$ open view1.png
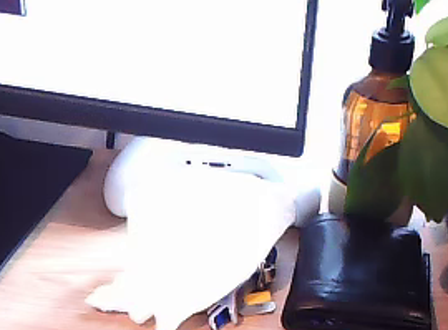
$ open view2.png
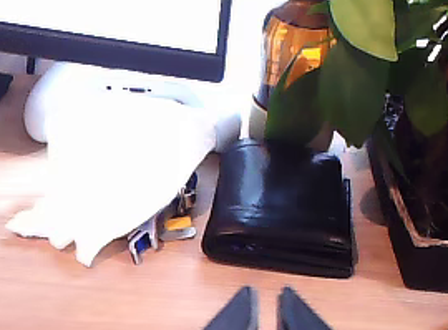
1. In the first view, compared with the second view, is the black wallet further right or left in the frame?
Right.
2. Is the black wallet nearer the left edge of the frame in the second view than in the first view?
Yes.
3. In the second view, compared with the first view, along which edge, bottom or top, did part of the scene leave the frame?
Top.
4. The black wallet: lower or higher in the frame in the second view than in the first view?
Higher.
